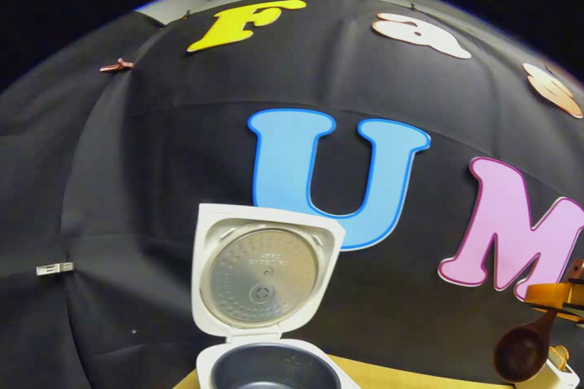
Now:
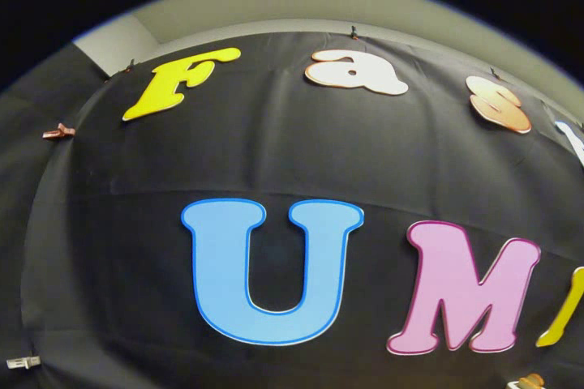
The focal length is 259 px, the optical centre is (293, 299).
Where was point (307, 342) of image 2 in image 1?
[362, 250]
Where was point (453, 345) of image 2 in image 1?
[499, 285]
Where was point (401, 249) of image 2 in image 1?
[462, 176]
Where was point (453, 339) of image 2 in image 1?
[501, 278]
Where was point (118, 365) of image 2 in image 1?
[157, 271]
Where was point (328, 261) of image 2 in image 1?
[393, 174]
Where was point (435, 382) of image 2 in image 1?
[475, 322]
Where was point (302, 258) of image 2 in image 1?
[367, 167]
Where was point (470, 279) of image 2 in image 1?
[524, 222]
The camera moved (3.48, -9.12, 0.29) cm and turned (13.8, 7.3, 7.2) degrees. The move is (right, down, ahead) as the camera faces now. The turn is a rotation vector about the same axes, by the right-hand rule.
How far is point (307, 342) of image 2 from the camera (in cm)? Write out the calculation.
Same point in image 1: (362, 250)
Lens distortion: too large to triangulate
Depth ≈ 51.8 cm
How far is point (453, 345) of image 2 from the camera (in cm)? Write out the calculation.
Same point in image 1: (499, 285)
Lens distortion: too large to triangulate
Depth ≈ 49.4 cm
